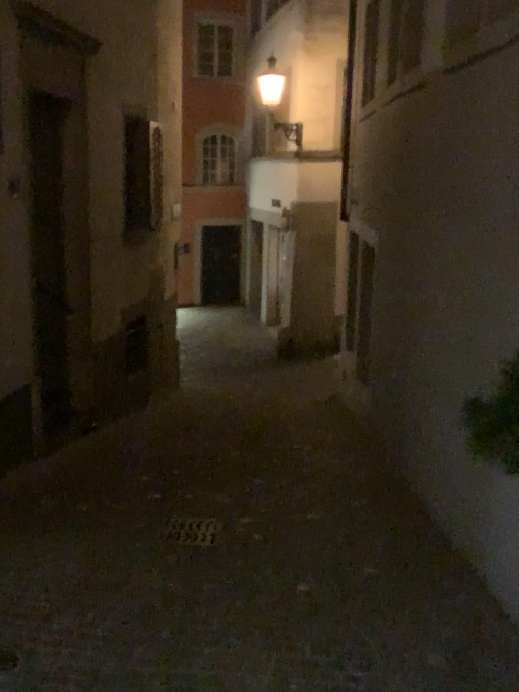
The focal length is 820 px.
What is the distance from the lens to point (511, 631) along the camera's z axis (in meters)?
3.82

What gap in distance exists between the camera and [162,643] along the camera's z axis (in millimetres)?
3634

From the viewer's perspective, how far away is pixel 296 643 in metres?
3.70

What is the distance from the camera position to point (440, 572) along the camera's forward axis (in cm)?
465

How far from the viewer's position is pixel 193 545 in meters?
4.88

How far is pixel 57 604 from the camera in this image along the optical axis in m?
3.95

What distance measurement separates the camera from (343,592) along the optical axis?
430 cm
